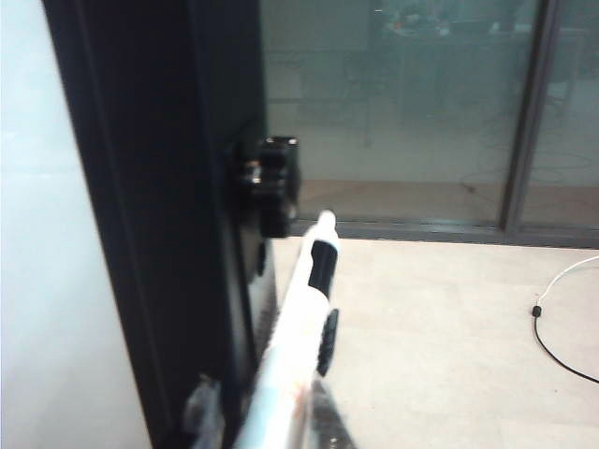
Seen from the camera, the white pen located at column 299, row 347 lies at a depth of 11 cm.
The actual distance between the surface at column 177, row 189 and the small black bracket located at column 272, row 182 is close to 2 cm.
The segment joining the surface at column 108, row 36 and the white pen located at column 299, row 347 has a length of 8 cm.
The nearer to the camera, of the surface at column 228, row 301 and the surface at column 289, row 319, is the surface at column 228, row 301.
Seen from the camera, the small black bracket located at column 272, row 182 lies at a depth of 9 cm.
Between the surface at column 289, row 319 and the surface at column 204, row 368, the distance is 3 cm.
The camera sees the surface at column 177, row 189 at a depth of 8 cm.
